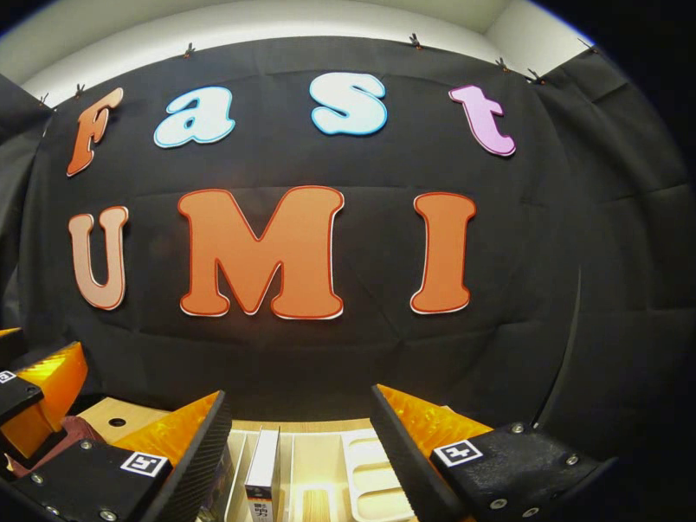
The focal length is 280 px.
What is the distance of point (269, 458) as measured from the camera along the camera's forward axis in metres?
0.262

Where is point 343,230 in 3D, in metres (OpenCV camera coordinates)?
(-0.008, -0.069, 0.560)

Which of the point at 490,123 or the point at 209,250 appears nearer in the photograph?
the point at 209,250

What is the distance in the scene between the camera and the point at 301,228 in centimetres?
54.6

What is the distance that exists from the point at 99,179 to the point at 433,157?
85.5 cm

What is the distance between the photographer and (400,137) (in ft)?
1.903

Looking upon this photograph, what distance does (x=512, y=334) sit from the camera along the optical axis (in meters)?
0.677

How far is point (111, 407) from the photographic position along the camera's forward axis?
50.6 centimetres

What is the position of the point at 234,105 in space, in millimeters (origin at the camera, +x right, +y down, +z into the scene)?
(-256, -448, 545)

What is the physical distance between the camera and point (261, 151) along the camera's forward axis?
21.47 inches

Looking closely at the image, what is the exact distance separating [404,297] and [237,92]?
702 millimetres

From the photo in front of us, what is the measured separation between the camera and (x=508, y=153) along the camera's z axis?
62.5 centimetres

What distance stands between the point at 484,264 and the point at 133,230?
844 millimetres

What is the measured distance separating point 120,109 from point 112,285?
0.591 meters

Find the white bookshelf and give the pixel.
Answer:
(373, 506)

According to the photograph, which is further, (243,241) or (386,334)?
(386,334)

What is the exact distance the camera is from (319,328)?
58.2cm
